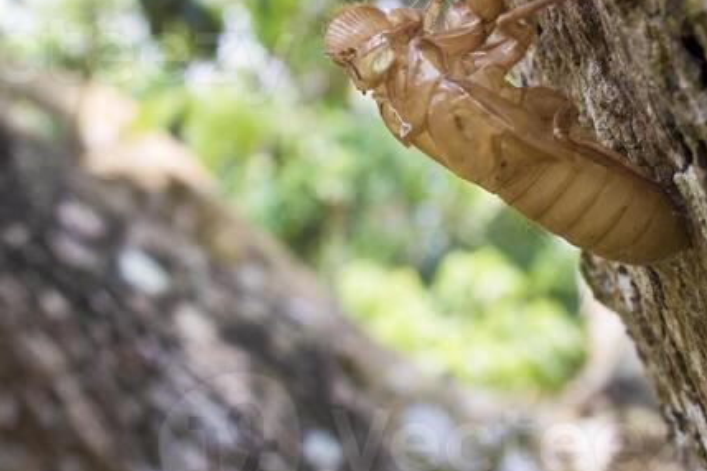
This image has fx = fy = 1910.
What is the distance between the camera and pixel (655, 219) (inches)? Just the number. Answer: 5.4
How far does the camera sit from pixel (396, 91) (inches)? Just the number. Answer: 6.0
distance from camera to the brown cicada shell near (498, 112) (inches)? Just the number. Answer: 5.8
What is the Euclidean distance between the brown cicada shell near (498, 112) and pixel (686, 15) (inches)? Just the number. Answer: 0.9
